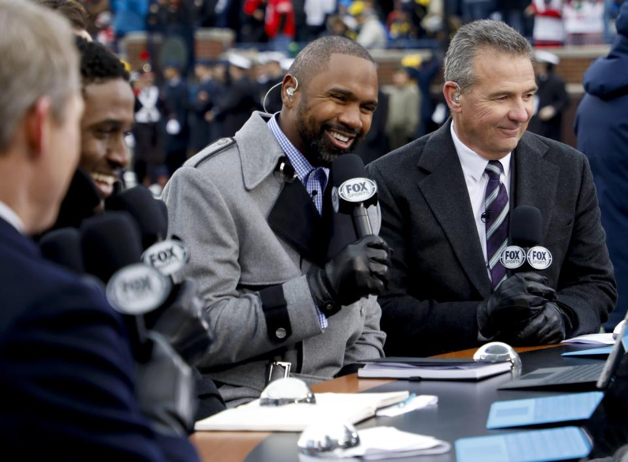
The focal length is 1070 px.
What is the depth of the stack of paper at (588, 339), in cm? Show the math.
Edge pixels: (561, 342), (615, 340)
Actual size ≈ 18.3 cm
Apparent size = √((615 - 561)² + (342 - 340)²) = 54 px
Depth = focal length × actual size / apparent size = 1070 × 18.3 / 54 = 362.6 cm
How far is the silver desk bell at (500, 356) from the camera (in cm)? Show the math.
Edge pixels: (475, 352), (521, 368)
Actual size ≈ 14.4 cm
Apparent size = √((521 - 475)² + (368 - 352)²) = 49 px
Depth = focal length × actual size / apparent size = 1070 × 14.4 / 49 = 314.4 cm
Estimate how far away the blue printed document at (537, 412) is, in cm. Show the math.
Edge pixels: (488, 416), (599, 404)
Actual size ≈ 25.9 cm
Apparent size = √((599 - 488)² + (416 - 404)²) = 112 px
Depth = focal length × actual size / apparent size = 1070 × 25.9 / 112 = 247.4 cm
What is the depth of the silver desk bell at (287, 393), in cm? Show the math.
Edge pixels: (259, 399), (315, 396)
Actual size ≈ 13.6 cm
Apparent size = √((315 - 259)² + (399 - 396)²) = 56 px
Depth = focal length × actual size / apparent size = 1070 × 13.6 / 56 = 259.9 cm
